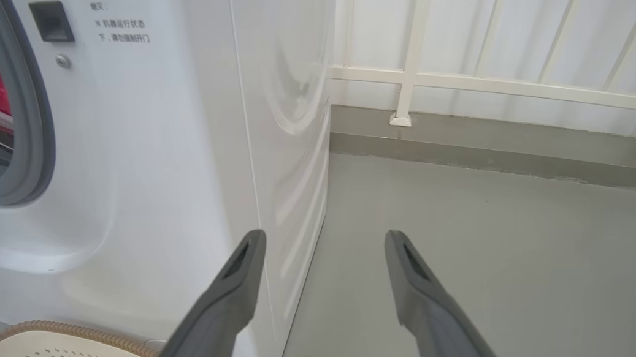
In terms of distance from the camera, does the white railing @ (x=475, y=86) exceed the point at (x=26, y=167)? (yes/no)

Yes

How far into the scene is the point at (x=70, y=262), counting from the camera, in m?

The camera is 0.290 m from the point at (x=70, y=262).

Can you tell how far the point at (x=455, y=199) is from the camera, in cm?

Roughly 76.1 cm from the viewpoint.

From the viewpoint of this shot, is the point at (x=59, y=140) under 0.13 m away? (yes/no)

No

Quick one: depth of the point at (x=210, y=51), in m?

It's 0.160 m away.

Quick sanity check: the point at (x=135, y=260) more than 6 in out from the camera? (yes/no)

Yes

